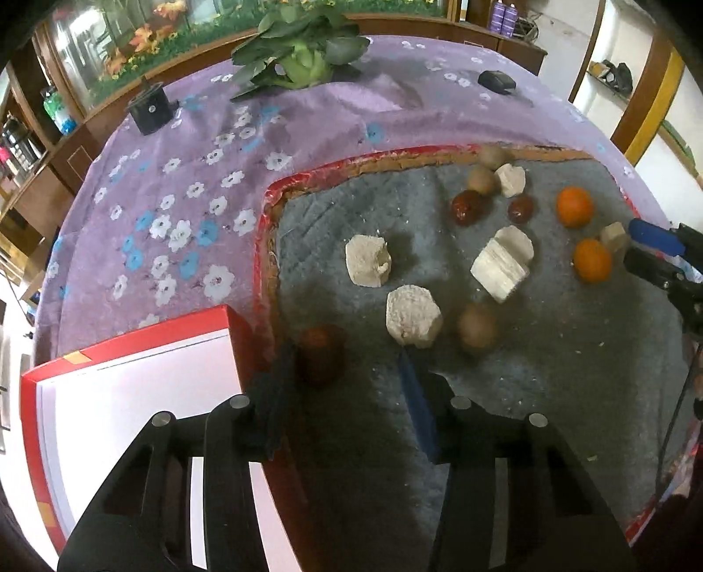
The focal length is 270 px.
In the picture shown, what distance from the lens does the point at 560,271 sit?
145 millimetres

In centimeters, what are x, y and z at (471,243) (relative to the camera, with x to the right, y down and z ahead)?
(7.6, -2.7, 15.4)

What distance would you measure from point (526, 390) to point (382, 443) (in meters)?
0.081

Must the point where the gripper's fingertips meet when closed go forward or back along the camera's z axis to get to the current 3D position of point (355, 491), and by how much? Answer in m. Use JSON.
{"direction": "back", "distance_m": 0.033}

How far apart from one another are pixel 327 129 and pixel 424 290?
17.2 cm

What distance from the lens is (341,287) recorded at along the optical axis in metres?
0.143

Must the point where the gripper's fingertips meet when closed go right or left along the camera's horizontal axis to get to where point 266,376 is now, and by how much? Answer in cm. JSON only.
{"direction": "left", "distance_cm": 2.9}

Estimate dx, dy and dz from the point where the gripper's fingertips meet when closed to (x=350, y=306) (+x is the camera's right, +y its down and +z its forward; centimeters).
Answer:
(0.1, -2.5, 0.9)

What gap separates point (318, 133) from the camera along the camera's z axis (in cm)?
20.9

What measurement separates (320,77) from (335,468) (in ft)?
1.171

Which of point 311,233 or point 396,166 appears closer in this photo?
point 311,233

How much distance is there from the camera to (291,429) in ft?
0.370

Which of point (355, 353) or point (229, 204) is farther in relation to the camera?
point (229, 204)

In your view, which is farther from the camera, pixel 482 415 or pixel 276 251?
pixel 276 251

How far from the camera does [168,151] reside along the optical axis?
231 mm

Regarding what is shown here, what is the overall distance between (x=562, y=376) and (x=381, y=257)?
129 mm

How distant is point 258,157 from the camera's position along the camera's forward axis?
203mm

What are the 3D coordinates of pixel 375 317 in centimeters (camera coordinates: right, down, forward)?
(1.4, 1.5, 13.6)

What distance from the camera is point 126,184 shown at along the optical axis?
0.215 m

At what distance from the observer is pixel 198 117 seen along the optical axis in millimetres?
257

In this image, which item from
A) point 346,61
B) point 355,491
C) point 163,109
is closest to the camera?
point 355,491

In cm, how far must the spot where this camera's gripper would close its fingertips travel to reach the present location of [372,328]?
1.9

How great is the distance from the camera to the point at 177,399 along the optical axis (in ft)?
0.383

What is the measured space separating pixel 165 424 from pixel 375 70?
0.430 metres

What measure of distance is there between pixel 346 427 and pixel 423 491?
50mm

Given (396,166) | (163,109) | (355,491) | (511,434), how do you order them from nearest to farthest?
1. (511,434)
2. (355,491)
3. (396,166)
4. (163,109)

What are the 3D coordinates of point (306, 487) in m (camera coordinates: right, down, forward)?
(-0.019, 0.092, 0.099)
